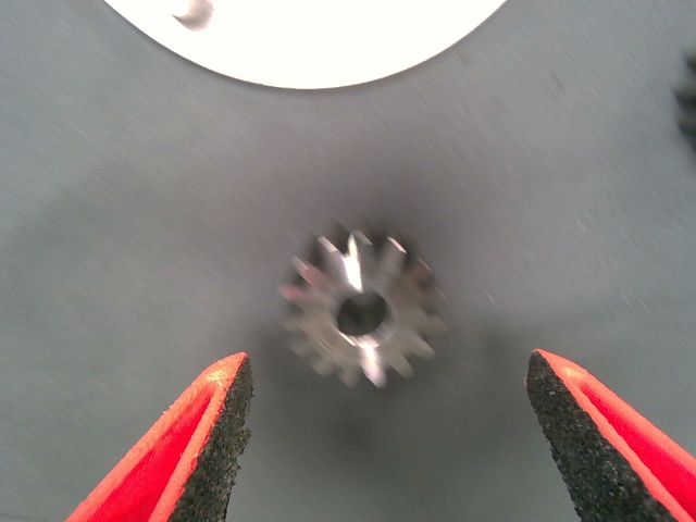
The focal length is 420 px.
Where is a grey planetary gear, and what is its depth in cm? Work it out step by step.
Location: (363, 315)
Endpoints: (287, 327), (434, 290)
Span in pixels = √((434 − 287)² + (327 − 290)²) = 152 px
Actual span ≈ 4.9 cm
Distance from the camera = focal length × actual span ÷ span in pixels = 420 × 4.9 ÷ 152 = 13.5 cm
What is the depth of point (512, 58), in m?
0.112
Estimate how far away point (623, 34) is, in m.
0.110
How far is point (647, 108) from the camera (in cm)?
11.6
